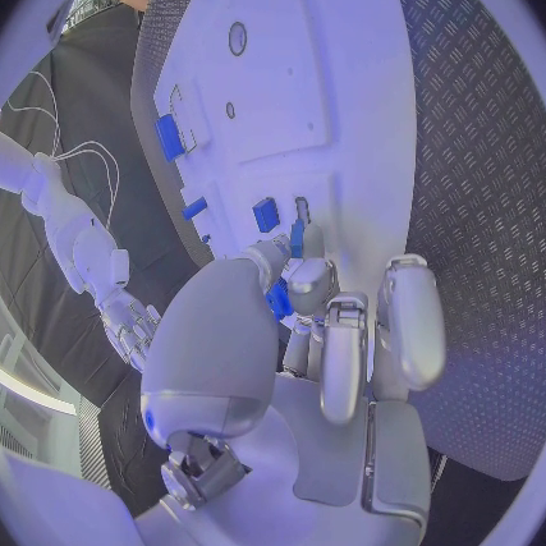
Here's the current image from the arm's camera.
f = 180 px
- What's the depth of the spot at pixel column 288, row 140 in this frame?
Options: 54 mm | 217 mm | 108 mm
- 108 mm
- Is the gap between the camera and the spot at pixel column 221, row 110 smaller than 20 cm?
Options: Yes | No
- Yes
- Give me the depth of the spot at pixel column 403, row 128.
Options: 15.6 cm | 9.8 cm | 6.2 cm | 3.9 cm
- 6.2 cm
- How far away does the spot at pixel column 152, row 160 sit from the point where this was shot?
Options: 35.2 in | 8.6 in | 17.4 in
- 17.4 in
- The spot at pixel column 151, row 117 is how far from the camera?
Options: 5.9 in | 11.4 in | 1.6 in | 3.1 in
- 11.4 in
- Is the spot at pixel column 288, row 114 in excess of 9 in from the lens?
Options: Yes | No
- No
